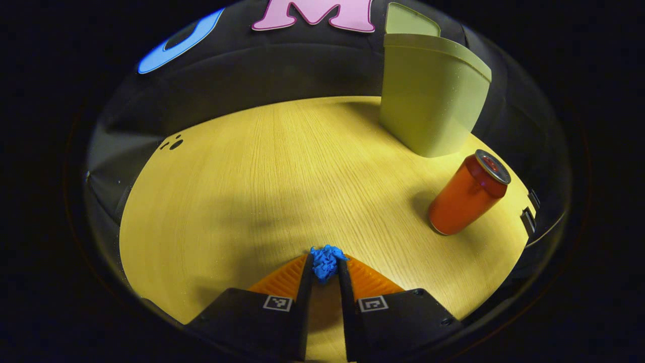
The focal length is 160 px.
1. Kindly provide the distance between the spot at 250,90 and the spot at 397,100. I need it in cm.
about 39.6 centimeters
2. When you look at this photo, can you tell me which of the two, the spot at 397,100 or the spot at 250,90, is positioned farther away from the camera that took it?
the spot at 250,90
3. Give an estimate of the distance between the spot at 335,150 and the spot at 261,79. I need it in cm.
about 34.1 centimeters
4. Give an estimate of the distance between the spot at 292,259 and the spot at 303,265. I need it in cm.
about 4.1 centimeters
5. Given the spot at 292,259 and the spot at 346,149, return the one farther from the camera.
the spot at 346,149
